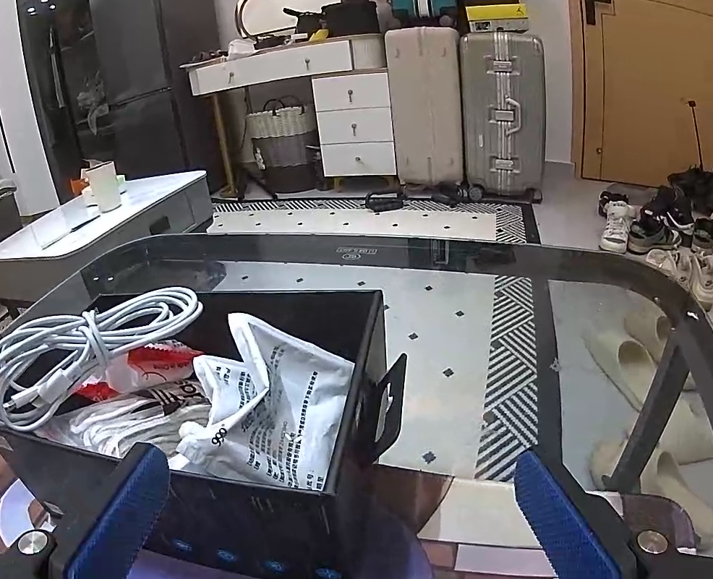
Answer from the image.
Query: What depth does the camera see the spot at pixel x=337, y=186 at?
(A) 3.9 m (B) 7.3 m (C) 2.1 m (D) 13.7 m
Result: (C) 2.1 m
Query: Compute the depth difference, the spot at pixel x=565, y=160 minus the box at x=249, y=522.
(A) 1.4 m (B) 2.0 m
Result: (B) 2.0 m
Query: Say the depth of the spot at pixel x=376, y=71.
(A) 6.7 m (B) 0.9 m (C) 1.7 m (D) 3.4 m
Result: (C) 1.7 m
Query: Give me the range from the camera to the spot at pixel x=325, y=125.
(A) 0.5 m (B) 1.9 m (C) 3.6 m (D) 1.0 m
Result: (B) 1.9 m
